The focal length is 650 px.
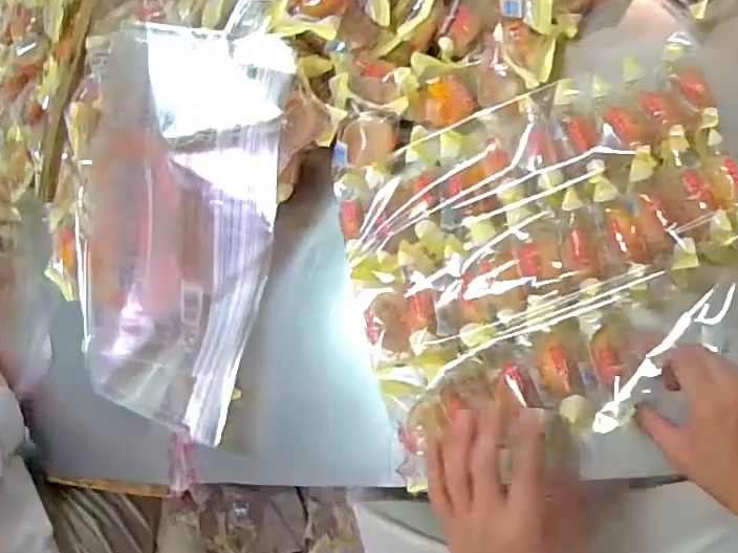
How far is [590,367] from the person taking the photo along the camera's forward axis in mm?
457

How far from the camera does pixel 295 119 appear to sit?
0.60m

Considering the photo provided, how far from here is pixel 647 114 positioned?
47.1 centimetres

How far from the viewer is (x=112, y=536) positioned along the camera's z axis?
80.2cm

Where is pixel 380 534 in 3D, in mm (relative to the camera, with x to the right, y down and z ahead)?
(-1, 261, 628)

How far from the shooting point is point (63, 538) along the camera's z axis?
77.5 centimetres

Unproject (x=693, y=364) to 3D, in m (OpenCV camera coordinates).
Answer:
(0.220, 0.062, 0.400)

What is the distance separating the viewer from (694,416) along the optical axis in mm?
404

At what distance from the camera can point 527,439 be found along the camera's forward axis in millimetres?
436

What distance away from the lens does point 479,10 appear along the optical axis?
581mm

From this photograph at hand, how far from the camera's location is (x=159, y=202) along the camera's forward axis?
643mm

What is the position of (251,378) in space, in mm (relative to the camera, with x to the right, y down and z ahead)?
(-128, 104, 673)
